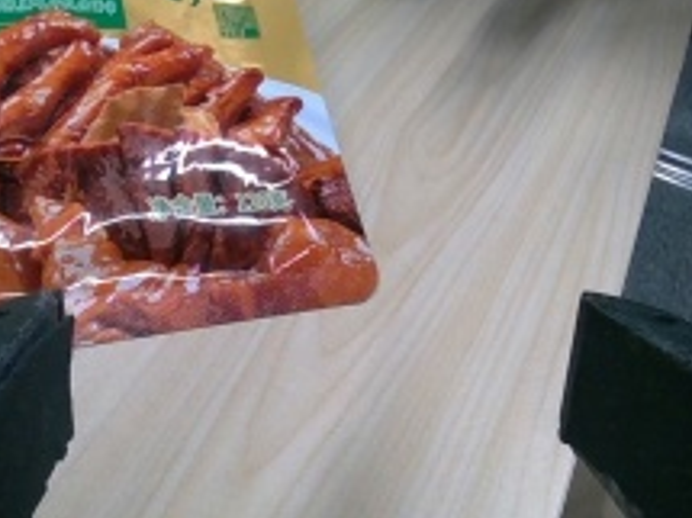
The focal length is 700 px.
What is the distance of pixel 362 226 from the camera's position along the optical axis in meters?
0.21

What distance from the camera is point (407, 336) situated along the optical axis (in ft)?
0.65

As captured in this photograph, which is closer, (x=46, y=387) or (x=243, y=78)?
(x=46, y=387)

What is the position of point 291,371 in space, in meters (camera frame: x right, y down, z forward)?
(-0.015, 0.030, 0.183)

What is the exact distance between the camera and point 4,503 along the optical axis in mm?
69

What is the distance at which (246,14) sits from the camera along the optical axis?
0.23 meters

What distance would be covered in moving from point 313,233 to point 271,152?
28mm

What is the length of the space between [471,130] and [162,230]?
0.416 feet

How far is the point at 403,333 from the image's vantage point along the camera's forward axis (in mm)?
198

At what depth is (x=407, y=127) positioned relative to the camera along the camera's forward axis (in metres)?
0.26

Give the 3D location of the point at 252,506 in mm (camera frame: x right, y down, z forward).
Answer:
(-22, 57, 157)

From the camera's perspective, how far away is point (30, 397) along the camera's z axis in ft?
0.25

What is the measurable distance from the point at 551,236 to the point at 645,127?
8.0 centimetres

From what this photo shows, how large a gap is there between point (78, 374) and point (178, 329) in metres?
0.03

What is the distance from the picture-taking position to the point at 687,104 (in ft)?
4.88

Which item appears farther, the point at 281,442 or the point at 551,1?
the point at 551,1

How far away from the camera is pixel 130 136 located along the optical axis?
19.4 centimetres

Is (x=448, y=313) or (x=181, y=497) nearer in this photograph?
(x=181, y=497)

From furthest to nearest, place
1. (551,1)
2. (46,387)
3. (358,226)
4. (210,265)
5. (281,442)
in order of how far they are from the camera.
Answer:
(551,1)
(358,226)
(210,265)
(281,442)
(46,387)

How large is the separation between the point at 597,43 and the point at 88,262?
0.792 feet

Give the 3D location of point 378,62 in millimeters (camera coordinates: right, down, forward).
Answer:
(12, -77, 284)

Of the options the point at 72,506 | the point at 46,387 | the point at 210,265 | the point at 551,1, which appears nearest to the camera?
the point at 46,387

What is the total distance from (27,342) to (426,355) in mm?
133
